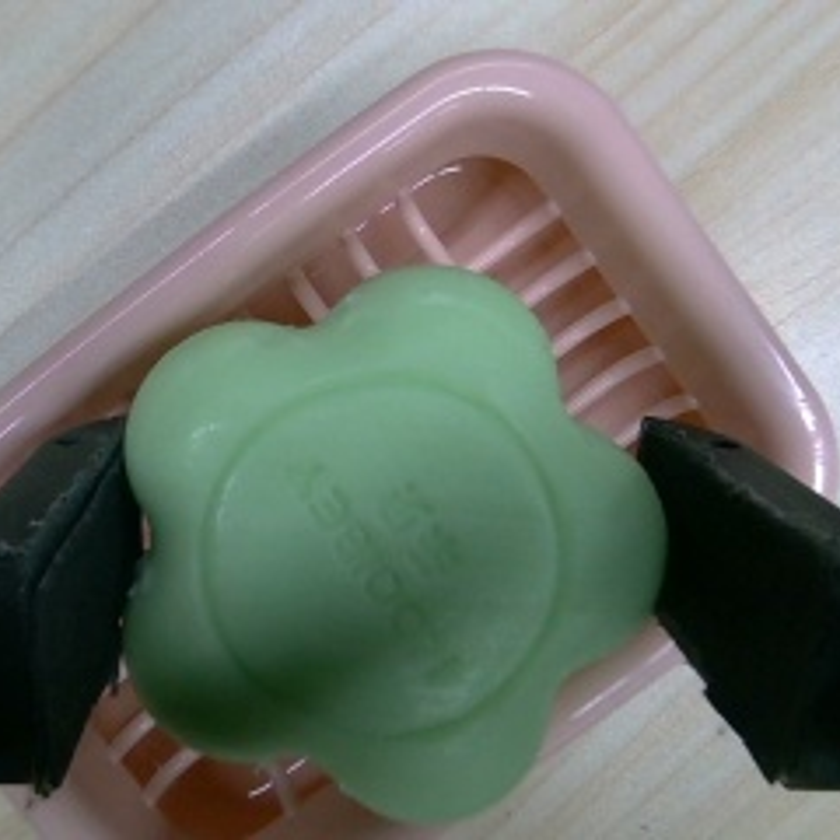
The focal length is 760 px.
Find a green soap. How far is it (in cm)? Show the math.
Location: (404, 565)
Edge pixels: (155, 546), (663, 546)
Span in pixels = 663 - 155 = 508 px
Physical span: about 5.1 cm
Depth = focal length * physical span / span in pixels = 760 * 5.1 / 508 = 7.6 cm
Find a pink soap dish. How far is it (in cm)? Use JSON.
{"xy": [491, 176], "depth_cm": 11.9}
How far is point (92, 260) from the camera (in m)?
0.131
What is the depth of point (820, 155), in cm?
13.0
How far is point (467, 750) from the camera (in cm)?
8.3
